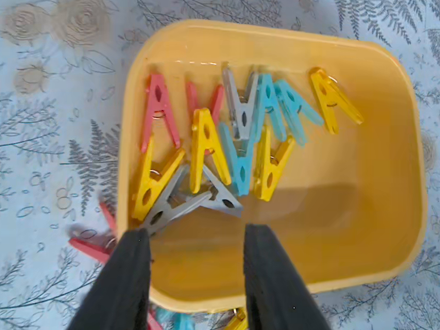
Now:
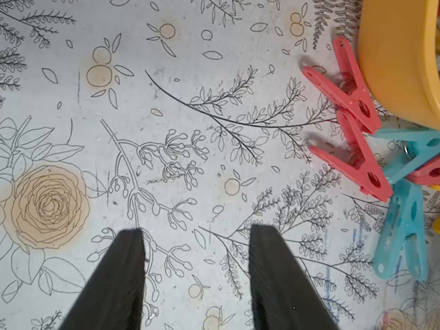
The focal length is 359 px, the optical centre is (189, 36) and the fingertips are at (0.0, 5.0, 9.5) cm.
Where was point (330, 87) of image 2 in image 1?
[92, 254]
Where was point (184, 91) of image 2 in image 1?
out of view
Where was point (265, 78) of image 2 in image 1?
[36, 256]
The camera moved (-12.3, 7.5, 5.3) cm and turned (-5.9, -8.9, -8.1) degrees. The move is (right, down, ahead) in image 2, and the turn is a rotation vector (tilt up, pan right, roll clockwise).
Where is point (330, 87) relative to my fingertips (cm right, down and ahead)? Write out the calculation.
Same point in image 1: (92, 254)
Lens distortion: small
With the camera's turn undone = (92, 254) rotated by (5.9, 8.9, 8.1) degrees = (129, 190)
Disparity in x = 129 − 330 = -201 px
Pixels from centre = 129 − 189 = -60 px
Depth = (focal length × move right − pixels from centre × move ahead) ÷ disparity = (359 × (-12.3) − (-60) × 5.3) ÷ (-201) = (-4415.7 − (-318)) ÷ (-201) = -4097.7 ÷ (-201) = 20.4 cm
Right of the camera ≈ 8.1 cm
Down from the camera ≈ 2.7 cm
Offset = (right, down, depth) − fingertips = (8.1, 2.7, 20.4) − (0.0, 5.0, 9.5) = (8.1, -2.3, 10.9) cm
Between the fingers? no
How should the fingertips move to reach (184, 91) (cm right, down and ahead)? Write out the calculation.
Same point in image 1: out of view, so can't triangulate
Depth ≈ 19.6 cm
Right of the camera ≈ -0.2 cm
Down from the camera ≈ 2.8 cm
Offset = (right, down, depth) − fingertips = (-0.2, 2.8, 19.6) − (0.0, 5.0, 9.5) = (-0.2, -2.2, 10.1) cm
Between the fingers? no
